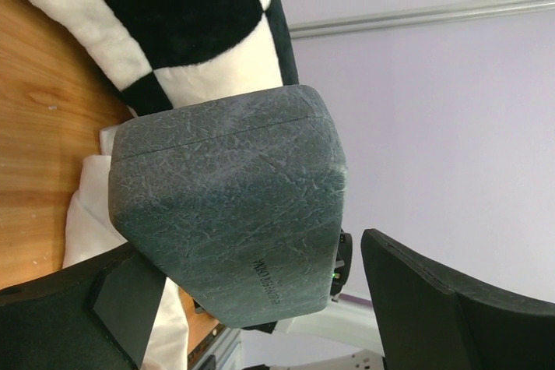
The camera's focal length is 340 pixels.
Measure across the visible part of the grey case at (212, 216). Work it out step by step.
Actual span ≈ 6.2 cm
Endpoints: (123, 234), (343, 190)
Span in pixels = √((343 - 123)² + (234 - 190)²) = 224 px
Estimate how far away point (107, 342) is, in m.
0.090
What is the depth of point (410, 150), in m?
0.814
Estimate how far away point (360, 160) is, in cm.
83.7
